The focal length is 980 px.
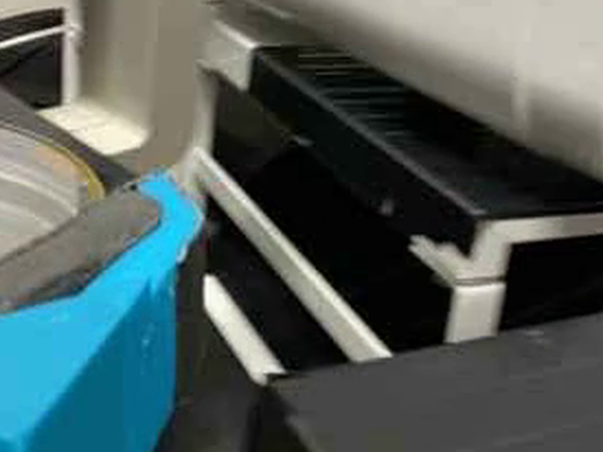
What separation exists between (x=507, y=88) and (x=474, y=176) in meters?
0.037

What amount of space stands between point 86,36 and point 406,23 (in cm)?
11.1

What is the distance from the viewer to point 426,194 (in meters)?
0.329

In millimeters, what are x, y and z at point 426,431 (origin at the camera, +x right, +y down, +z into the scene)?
(25, 42, 220)

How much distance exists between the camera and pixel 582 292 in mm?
336

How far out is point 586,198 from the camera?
324mm

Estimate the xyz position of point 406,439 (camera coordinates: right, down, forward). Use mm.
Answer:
(21, 43, 217)

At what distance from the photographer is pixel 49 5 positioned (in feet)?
3.057

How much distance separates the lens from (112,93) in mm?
306

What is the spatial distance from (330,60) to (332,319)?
0.110 m

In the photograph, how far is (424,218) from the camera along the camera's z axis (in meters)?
0.332

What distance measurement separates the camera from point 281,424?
222mm

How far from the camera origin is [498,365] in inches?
9.50

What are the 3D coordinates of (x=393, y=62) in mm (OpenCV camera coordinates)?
(33, -59, 361)

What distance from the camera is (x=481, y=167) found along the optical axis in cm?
34.4
